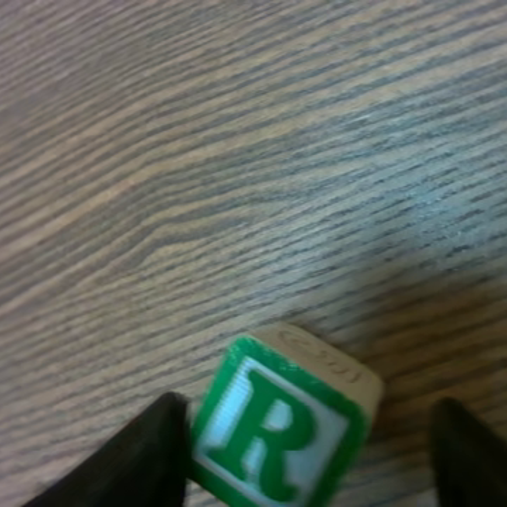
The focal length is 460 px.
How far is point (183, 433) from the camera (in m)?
0.092
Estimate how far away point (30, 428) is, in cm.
12.9
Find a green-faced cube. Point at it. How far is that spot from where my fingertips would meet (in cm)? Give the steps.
Where the fingertips would meet: at (321, 419), depth ≈ 9.5 cm
Green-faced cube: at (280, 427), depth ≈ 8.3 cm
Ahead = object depth - fingertip depth = 8.3 - 9.5 = -1.2 cm
Right of the fingertips ≈ -0.7 cm
Down from the fingertips ≈ -0.3 cm
Distance = sqrt(ahead^2 + right^2 + down^2) = sqrt((-1.2)^2 + (-0.7)^2 + (-0.3)^2) = 1.4 cm
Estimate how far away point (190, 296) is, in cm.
12.3
